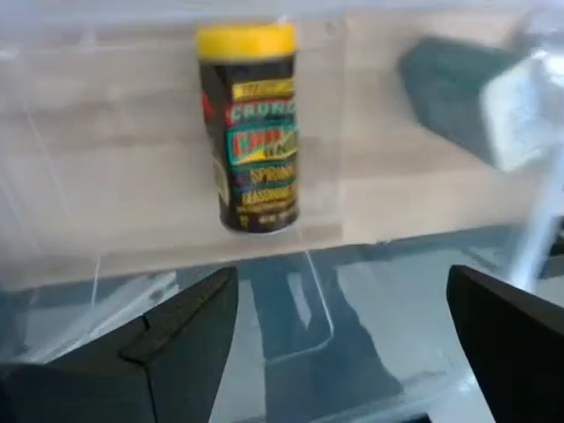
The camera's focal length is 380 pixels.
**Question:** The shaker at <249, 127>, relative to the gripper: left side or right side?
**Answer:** Left

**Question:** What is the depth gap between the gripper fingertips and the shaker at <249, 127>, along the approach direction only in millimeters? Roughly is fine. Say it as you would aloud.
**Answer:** Ninety-five millimetres

